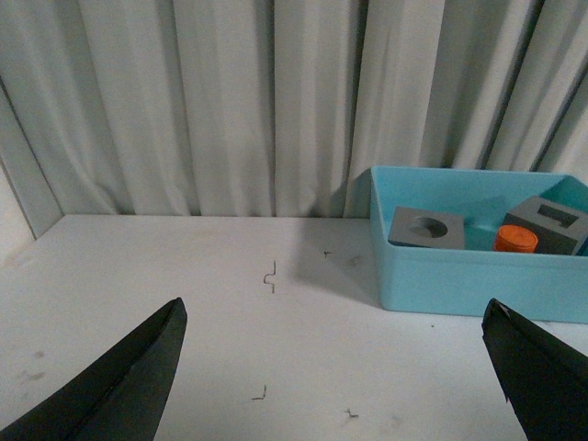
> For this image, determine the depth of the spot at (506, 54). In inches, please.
19.5 inches
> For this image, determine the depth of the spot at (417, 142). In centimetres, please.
57.4 centimetres
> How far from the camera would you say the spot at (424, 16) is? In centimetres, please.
47.2 centimetres
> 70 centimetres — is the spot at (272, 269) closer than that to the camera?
yes
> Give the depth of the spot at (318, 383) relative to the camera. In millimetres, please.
376 millimetres
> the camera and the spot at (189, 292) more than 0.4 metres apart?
yes
